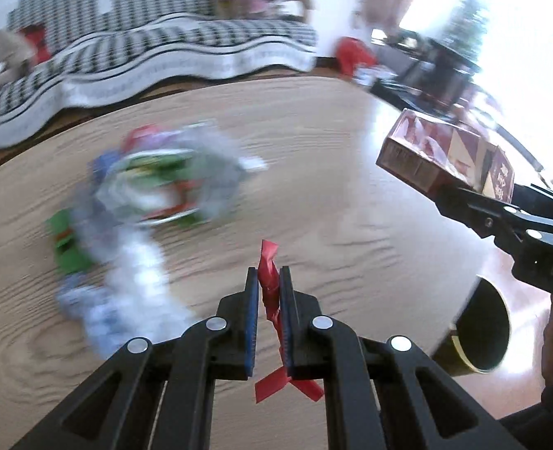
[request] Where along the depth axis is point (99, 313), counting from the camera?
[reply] 14.3 cm
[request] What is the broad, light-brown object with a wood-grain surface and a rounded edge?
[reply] It is a table.
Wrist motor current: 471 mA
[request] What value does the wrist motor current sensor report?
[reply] The wrist motor current sensor reports 471 mA.
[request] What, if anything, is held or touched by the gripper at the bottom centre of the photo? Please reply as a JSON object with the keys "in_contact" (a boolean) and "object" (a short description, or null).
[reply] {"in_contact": true, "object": "thin, crumpled red strip"}
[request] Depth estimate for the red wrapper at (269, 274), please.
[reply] 11.5 cm
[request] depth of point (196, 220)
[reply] 24.4 cm
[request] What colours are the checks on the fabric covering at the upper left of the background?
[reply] Black and white
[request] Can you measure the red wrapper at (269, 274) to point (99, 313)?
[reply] 13.5 cm
